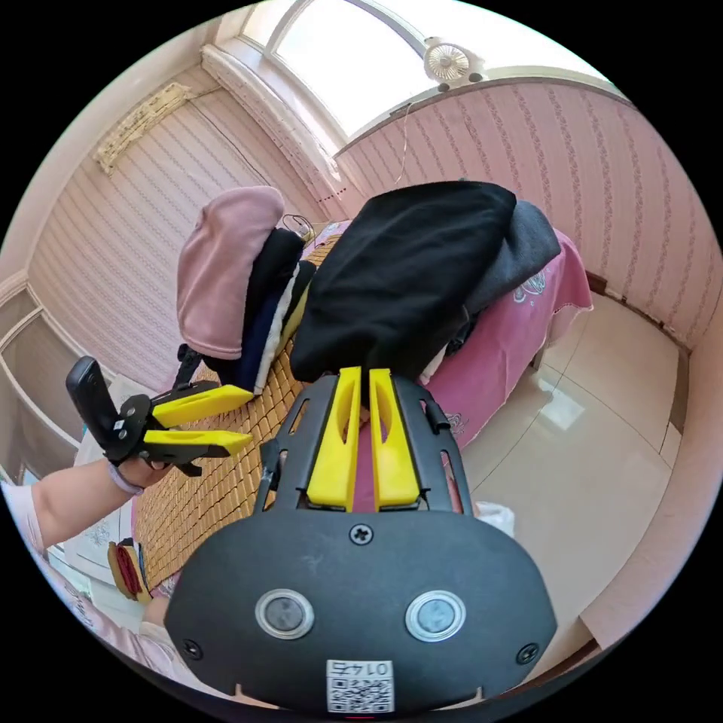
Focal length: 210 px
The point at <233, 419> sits 19.2 inches from the camera.
